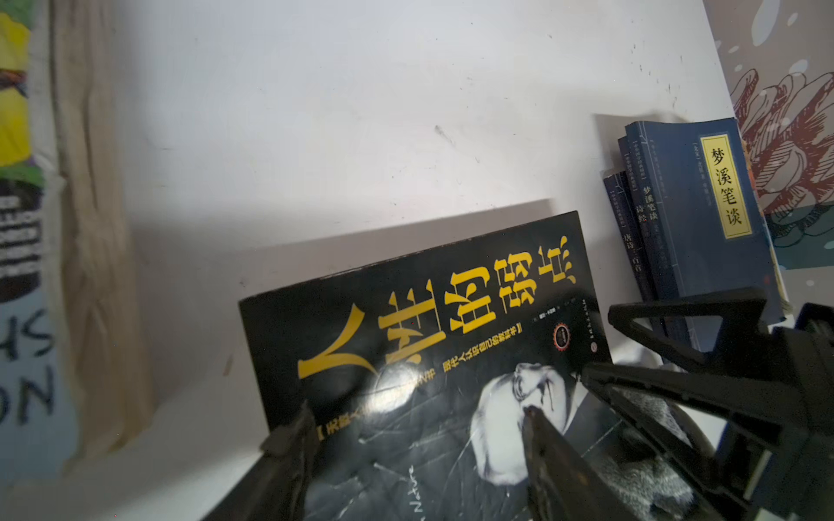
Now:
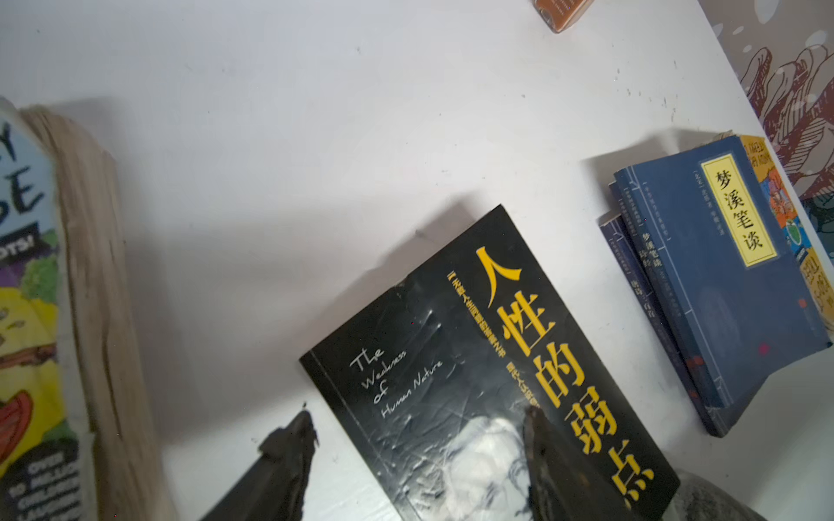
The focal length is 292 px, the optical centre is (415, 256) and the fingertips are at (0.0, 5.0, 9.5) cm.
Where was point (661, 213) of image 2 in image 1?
[662, 172]
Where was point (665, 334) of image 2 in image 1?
[647, 288]
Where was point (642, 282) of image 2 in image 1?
[634, 236]
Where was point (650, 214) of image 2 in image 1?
[653, 170]
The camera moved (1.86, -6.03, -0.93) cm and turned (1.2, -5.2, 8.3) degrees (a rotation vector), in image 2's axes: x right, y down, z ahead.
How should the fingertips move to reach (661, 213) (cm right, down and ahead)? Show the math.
Same point in image 1: (662, 172)
Lens distortion: small
Without the rotation = (662, 172) rotated by (-1.2, 5.2, -8.3) degrees = (693, 132)
Shift in y = 132 − 213 = -81 px
Pixels from centre = 132 − 256 = -124 px
Depth = (focal length × move down − pixels from centre × move ahead) / shift = (292 × (-6.03) − (-124) × (-0.93)) / (-81) = (-1760.76 − 115.32) / (-81) = -1876.08 / (-81) = 23.2 cm
Right of the camera ≈ 19.6 cm
Down from the camera ≈ -3.2 cm
From the fingertips = (right, down, depth) − fingertips = (19.6, -3.2, 23.2) − (0.0, 5.0, 9.5) = (19.6, -8.2, 13.7) cm
Between the fingers? no
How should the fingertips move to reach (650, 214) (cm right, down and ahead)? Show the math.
Same point in image 1: (653, 170)
Lens distortion: small
Without the rotation = (653, 170) rotated by (-1.2, 5.2, -8.3) degrees = (682, 132)
Shift in y = 132 − 214 = -82 px
Pixels from centre = 132 − 256 = -124 px
Depth = (focal length × move down − pixels from centre × move ahead) / shift = (292 × (-6.03) − (-124) × (-0.93)) / (-82) = (-1760.76 − 115.32) / (-82) = -1876.08 / (-82) = 22.9 cm
Right of the camera ≈ 18.5 cm
Down from the camera ≈ -3.1 cm
From the fingertips = (right, down, depth) − fingertips = (18.5, -3.1, 22.9) − (0.0, 5.0, 9.5) = (18.5, -8.1, 13.4) cm
Between the fingers? no
